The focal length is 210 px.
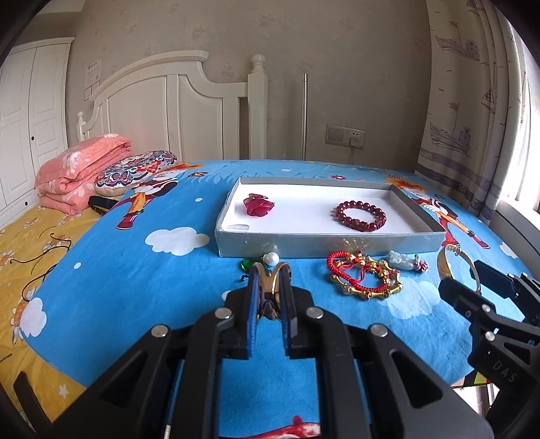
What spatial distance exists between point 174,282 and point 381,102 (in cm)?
97.9

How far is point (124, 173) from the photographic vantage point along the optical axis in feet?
1.965

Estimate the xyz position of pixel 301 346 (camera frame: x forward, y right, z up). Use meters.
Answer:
(0.059, 0.011, -0.041)

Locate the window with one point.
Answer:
[527, 134]

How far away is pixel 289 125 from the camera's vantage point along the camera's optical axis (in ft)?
2.789

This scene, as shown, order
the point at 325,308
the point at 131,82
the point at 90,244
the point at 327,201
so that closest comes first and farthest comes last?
1. the point at 325,308
2. the point at 90,244
3. the point at 327,201
4. the point at 131,82

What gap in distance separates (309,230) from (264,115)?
0.711 meters

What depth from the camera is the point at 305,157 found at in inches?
32.44

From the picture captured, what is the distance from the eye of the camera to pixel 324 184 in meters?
0.351

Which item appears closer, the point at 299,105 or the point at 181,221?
the point at 181,221

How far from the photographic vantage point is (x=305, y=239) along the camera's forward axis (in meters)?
0.202

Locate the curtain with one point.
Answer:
[472,101]

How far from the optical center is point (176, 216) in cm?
29.3

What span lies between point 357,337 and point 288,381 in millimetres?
79

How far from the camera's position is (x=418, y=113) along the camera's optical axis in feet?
2.207

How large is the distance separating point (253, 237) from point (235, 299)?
11.6 cm

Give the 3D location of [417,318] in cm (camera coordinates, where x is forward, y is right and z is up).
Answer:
(13.8, 13.4, -8.7)

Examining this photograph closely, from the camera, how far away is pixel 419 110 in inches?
26.16

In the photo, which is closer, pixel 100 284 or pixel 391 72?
pixel 100 284
